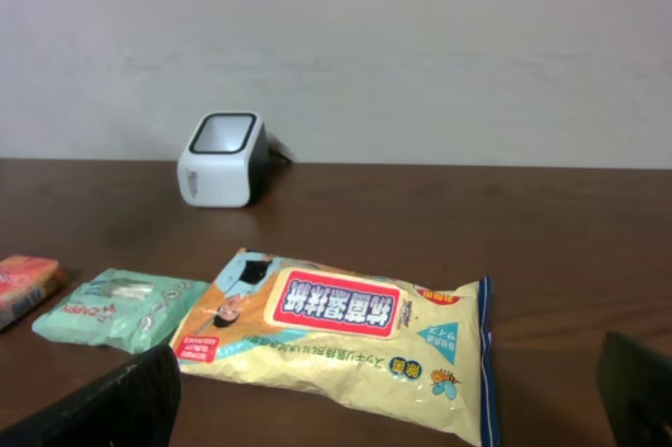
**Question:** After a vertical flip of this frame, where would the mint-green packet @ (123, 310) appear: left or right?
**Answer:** left

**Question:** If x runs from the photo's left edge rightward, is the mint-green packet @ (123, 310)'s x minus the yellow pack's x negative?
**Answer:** yes

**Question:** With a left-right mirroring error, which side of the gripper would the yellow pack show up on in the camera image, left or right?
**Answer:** right

